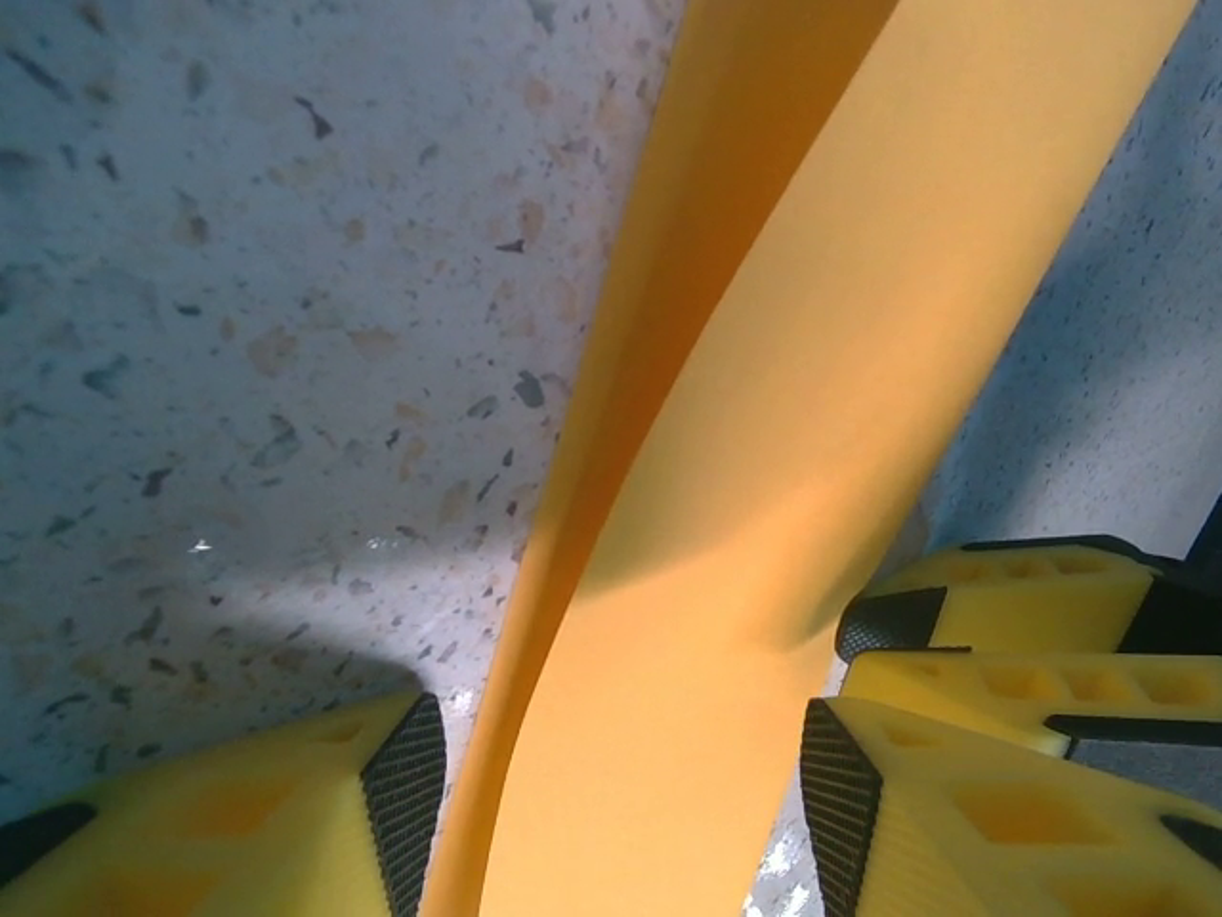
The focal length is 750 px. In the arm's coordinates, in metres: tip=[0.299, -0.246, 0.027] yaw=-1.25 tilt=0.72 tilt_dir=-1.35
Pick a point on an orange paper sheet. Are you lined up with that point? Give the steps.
Orange paper sheet: at (948, 132)
Going straight down, the gripper lands at: (553, 667)
Offset right in the image ≈ 0.074 m
Offset up in the image ≈ 0.062 m
Image right, in the arm's axes = (cos(yaw), sin(yaw)) = (cos(-1.25), sin(-1.25)) = (0.315, -0.949)
Image up, in the arm's axes = (-sin(yaw), cos(yaw)) = (0.949, 0.315)
Move = offset right · image right + offset up · image up = 0.074 · (0.315, -0.949) + 0.062 · (0.949, 0.315) = (0.082, -0.051) m
New position = tip + move = (0.299, -0.246) + (0.082, -0.051) = (0.381, -0.297) m
Distance to move = √(0.082² + (-0.051)²) = 0.097 m
Lined up (within 0.02 m)? 0.097 ≥ 0.02, so no
